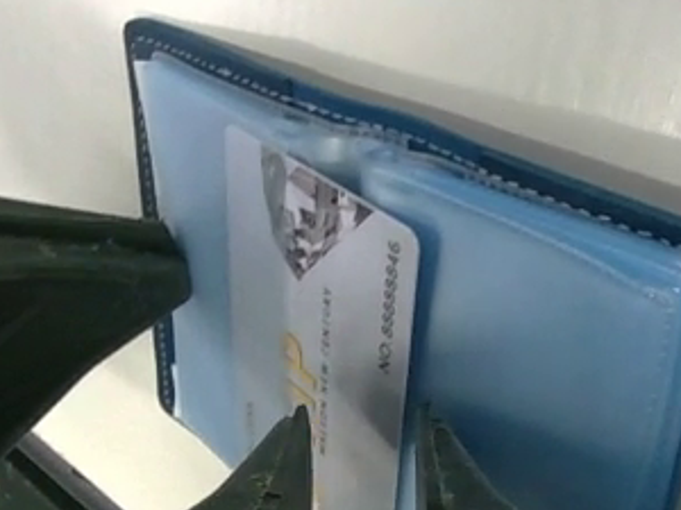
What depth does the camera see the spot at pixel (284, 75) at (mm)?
168 millimeters
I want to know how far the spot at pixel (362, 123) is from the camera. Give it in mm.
156 millimeters
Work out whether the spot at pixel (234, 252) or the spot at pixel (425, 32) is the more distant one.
the spot at pixel (234, 252)
